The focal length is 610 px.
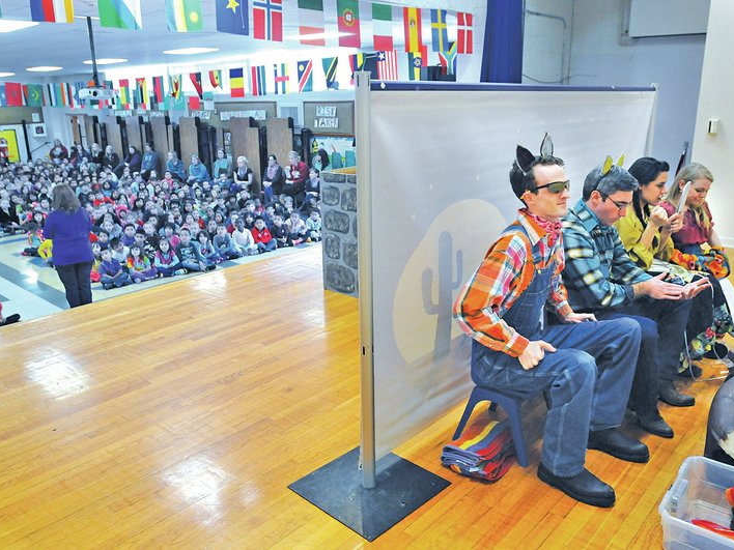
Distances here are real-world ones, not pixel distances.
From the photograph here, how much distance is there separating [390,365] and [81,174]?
51.3 feet

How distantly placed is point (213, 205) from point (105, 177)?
182 inches

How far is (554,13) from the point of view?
763 centimetres

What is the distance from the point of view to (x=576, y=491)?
2185mm

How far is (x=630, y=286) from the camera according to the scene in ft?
8.73

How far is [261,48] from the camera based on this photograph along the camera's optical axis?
36.4 ft

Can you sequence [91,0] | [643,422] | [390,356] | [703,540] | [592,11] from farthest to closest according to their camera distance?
1. [592,11]
2. [91,0]
3. [643,422]
4. [390,356]
5. [703,540]

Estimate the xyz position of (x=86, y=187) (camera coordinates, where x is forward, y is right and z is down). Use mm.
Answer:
(12604, -5783, -1795)

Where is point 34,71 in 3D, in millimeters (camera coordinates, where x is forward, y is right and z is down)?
(15941, -8670, -5301)

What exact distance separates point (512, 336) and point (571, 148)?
57.1 inches

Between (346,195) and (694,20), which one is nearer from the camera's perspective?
(346,195)

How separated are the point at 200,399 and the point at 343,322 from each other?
1.25 metres

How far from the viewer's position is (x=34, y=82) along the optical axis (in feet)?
64.8

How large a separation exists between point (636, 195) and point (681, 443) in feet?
3.86

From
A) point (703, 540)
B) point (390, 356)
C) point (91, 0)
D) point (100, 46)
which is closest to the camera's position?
point (703, 540)

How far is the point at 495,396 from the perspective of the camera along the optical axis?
91.2 inches

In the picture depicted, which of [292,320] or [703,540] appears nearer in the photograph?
[703,540]

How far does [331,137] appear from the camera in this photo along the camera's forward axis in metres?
11.6

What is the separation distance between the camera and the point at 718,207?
6.00 m

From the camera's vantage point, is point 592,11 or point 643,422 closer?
point 643,422

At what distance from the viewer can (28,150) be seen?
21378mm

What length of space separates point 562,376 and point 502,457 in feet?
1.55

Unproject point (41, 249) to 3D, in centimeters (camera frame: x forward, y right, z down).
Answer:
(878, -467, -37)
